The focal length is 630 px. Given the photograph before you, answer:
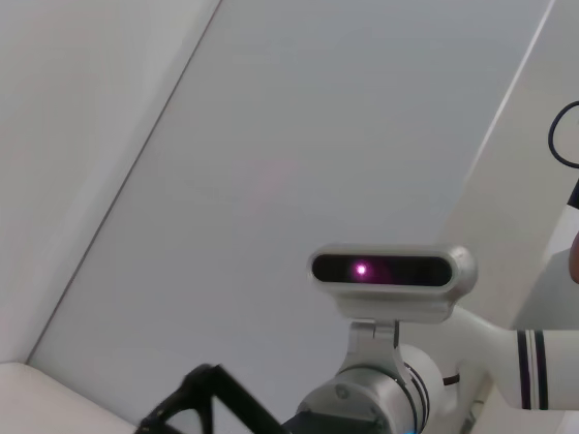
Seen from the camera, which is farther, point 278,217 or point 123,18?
point 278,217

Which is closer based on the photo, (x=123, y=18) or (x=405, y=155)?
(x=123, y=18)

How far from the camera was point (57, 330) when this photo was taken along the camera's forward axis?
0.79 m

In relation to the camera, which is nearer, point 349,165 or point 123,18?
point 123,18

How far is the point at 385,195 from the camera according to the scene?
2.557 ft

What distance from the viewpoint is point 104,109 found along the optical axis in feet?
2.32

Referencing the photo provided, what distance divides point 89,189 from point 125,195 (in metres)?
0.07

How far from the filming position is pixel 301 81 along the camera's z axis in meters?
0.82

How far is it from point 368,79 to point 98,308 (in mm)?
447

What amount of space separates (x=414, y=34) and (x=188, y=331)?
1.542 feet

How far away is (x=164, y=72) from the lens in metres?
0.80

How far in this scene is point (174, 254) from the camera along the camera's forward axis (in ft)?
2.60

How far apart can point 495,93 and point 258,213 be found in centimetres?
33.1

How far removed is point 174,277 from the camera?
789 millimetres

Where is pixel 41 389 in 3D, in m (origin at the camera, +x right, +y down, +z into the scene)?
(-0.283, 0.197, 0.729)

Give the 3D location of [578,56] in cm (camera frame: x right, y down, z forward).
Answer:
(78.6, -43.9, 172.6)

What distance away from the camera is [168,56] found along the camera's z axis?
79.6cm

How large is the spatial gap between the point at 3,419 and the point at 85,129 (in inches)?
11.91

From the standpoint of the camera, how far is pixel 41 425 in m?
0.64

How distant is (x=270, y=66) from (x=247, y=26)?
6.6cm

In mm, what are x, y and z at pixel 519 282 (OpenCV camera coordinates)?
(618, 177, 1703)
